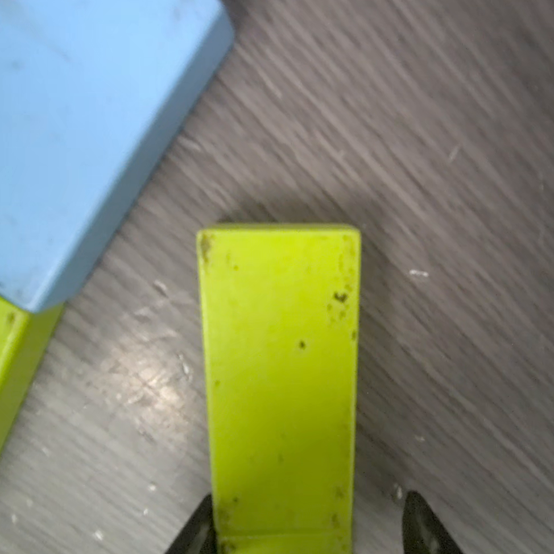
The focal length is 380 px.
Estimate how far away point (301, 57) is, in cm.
7.5
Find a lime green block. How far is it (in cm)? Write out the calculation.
Position in the image: (277, 273)
Edges: (209, 428), (354, 428)
Span in pixels = 354 - 209 = 145 px
Physical span ≈ 2.8 cm
Depth = focal length · physical span / span in pixels = 380 · 2.8 / 145 = 7.3 cm
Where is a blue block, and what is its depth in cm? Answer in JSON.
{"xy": [102, 36], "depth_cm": 6.1}
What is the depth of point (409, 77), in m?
0.077
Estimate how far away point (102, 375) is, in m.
0.087
